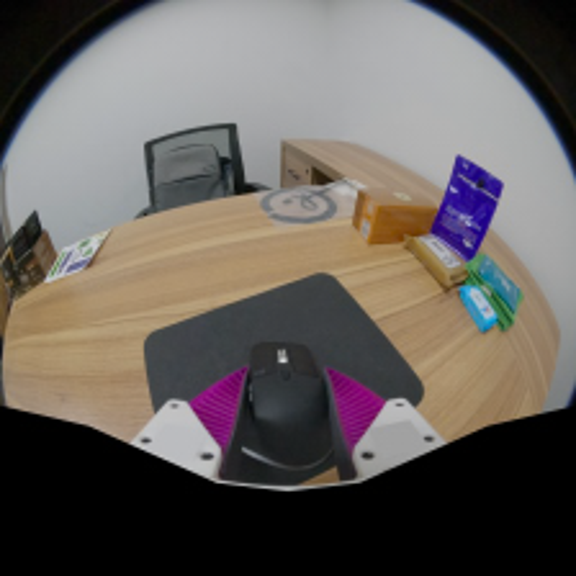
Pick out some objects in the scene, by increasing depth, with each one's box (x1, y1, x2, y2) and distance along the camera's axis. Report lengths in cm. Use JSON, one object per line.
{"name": "black mouse pad", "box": [144, 273, 424, 411], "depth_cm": 20.7}
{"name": "brown snack package", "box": [406, 234, 468, 288], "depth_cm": 29.0}
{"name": "brown cardboard box", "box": [352, 188, 437, 244], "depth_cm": 32.1}
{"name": "clear plastic bag", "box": [255, 180, 363, 226], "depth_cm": 45.3}
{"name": "black office chair", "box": [136, 123, 267, 219], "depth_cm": 72.0}
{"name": "wooden cabinet", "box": [280, 147, 311, 188], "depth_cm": 102.7}

